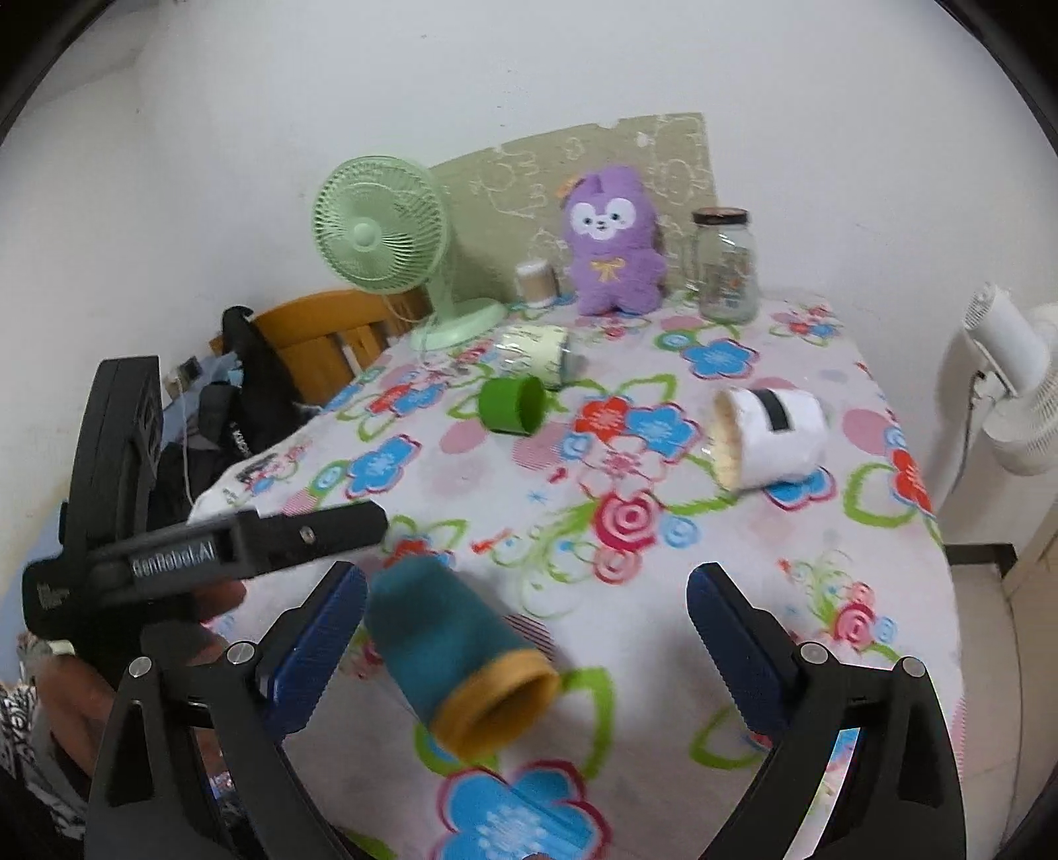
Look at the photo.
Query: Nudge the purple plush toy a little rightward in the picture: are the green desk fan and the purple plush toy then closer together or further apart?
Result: Further apart
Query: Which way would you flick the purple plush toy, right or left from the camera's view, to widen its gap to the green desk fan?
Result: Right
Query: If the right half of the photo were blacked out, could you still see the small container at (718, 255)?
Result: No
